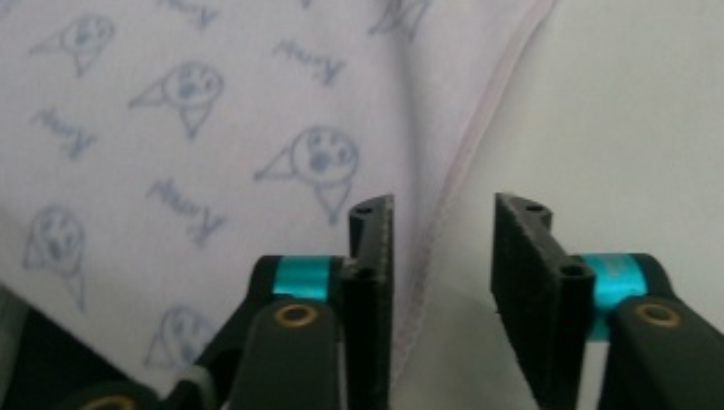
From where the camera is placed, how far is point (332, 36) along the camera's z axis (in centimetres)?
16.3

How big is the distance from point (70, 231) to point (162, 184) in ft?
0.103

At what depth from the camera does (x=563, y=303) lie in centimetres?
6.9

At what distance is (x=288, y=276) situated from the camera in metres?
0.075

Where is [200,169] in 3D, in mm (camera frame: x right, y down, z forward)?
(-45, -10, 140)

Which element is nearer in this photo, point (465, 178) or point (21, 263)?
point (465, 178)

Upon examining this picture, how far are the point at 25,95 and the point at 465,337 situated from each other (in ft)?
0.548

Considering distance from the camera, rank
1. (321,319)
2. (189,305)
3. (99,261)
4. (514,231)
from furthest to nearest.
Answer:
1. (99,261)
2. (189,305)
3. (514,231)
4. (321,319)

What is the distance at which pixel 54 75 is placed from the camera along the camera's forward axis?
0.177m

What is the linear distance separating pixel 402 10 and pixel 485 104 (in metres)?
0.046

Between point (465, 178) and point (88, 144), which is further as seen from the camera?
point (88, 144)

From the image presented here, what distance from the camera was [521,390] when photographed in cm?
10.4

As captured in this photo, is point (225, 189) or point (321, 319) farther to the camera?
point (225, 189)

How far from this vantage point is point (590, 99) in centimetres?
13.4

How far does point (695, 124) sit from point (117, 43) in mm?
188

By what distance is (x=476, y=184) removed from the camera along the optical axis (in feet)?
0.392

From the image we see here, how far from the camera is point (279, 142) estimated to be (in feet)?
0.453

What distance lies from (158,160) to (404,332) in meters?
0.091

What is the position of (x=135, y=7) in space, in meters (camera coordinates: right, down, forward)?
(-0.085, -0.074, 0.191)

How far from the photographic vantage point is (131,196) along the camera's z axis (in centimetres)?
13.8

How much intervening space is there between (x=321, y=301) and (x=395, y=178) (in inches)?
1.87

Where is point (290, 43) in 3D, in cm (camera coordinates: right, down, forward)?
(-2.4, -5.5, 16.8)

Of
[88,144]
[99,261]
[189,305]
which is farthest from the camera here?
[88,144]
